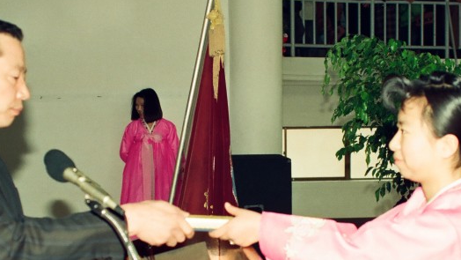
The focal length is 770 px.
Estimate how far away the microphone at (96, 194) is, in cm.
120.7
